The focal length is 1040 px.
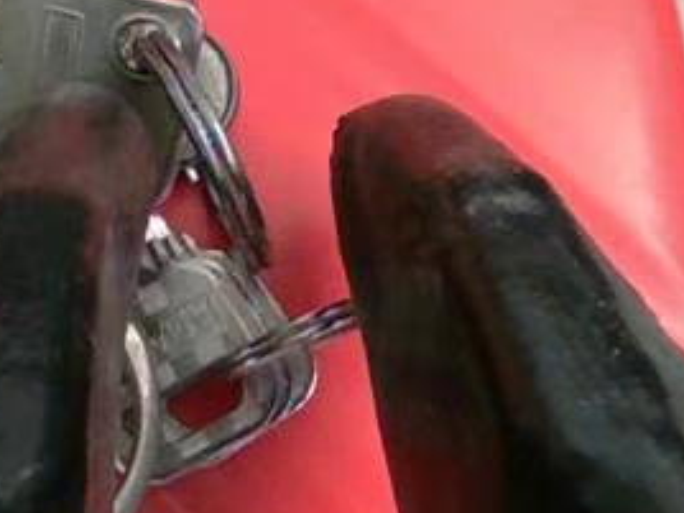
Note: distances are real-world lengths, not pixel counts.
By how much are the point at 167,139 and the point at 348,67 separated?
3.3 centimetres

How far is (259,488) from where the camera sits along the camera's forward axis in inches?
4.14

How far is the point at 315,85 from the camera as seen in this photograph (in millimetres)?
127

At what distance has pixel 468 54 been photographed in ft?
0.443

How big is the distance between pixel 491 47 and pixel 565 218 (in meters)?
0.069

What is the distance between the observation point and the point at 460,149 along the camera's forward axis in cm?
7.8

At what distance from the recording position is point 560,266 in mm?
67

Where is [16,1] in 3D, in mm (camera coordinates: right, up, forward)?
(-35, 27, 105)

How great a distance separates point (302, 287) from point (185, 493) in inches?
1.00

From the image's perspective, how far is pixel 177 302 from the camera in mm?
104

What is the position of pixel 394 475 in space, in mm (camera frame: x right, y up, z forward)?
(4, -16, 80)

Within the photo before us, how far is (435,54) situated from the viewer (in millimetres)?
134

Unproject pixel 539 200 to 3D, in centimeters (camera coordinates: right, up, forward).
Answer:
(1.3, 0.4, 7.3)

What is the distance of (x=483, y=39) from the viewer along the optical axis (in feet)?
0.449

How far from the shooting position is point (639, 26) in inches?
5.78

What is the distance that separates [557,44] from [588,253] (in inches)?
3.02
